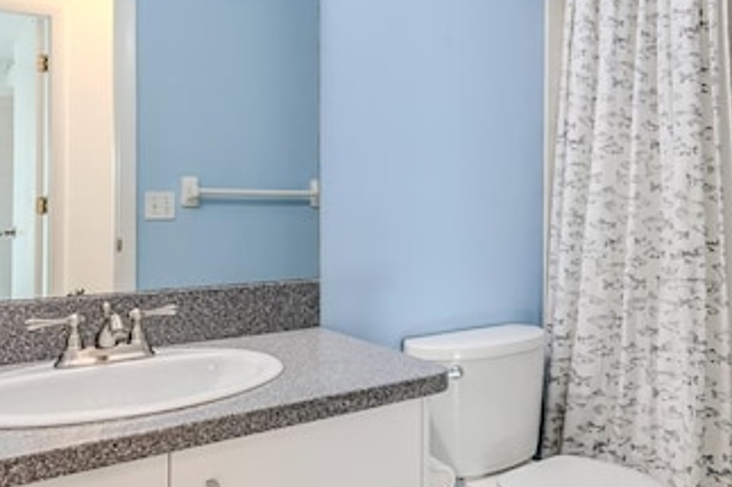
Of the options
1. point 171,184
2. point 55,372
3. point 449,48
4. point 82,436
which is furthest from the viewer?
point 449,48

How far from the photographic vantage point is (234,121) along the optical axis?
1.62 meters

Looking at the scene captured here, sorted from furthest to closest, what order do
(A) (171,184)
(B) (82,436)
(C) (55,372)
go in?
(A) (171,184) > (C) (55,372) > (B) (82,436)

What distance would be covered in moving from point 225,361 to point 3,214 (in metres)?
0.50

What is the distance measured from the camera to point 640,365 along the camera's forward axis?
1820 millimetres

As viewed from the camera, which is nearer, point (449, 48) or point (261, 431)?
point (261, 431)

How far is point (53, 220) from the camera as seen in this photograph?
143cm

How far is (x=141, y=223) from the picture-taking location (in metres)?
1.52

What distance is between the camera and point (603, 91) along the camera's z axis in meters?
1.89

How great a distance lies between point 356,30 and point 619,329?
1069 millimetres

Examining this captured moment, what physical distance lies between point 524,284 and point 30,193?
4.34 feet

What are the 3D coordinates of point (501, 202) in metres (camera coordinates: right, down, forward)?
(0.40, -0.12, 2.02)

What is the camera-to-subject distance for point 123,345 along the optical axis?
140cm

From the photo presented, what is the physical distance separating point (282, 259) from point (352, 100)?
1.38 feet

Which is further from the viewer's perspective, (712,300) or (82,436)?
(712,300)

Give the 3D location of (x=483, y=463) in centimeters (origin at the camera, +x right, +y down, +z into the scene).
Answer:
(31, 56, 182)

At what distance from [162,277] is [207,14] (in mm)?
585

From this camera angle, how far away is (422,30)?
71.5 inches

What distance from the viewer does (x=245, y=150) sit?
64.4 inches

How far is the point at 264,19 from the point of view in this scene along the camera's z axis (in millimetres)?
1630

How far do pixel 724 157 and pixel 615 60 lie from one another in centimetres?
40

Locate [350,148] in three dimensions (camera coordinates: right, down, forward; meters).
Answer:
(-0.03, -0.24, 1.73)

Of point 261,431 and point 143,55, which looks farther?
point 143,55
